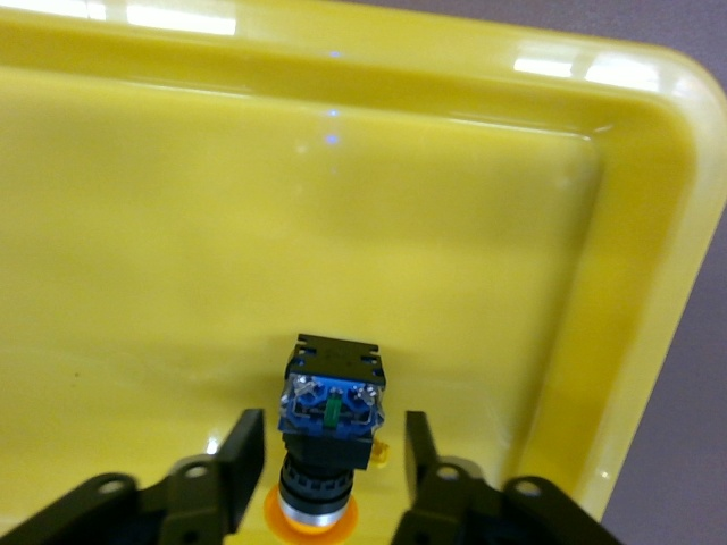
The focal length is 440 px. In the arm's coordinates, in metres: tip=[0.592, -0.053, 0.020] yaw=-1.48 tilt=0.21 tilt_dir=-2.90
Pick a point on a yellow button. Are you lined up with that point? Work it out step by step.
Yellow button: at (328, 414)
Spot straight below the gripper: (337, 434)
Gap right in the image ~ -0.003 m
Gap up in the image ~ 0.013 m
Image right, in the arm's axes = (cos(yaw), sin(yaw)) = (cos(-1.48), sin(-1.48)) = (0.091, -0.996)
Image up, in the arm's axes = (-sin(yaw), cos(yaw)) = (0.996, 0.091)
Move = gap right * image right + gap up * image up = -0.003 * (0.091, -0.996) + 0.013 * (0.996, 0.091) = (0.013, 0.004) m
New position = tip + move = (0.592, -0.053) + (0.013, 0.004) = (0.605, -0.049) m
Distance to move = sqrt(0.013**2 + 0.004**2) = 0.014 m
Lined up (within 0.02 m)? 0.014 < 0.02, so yes
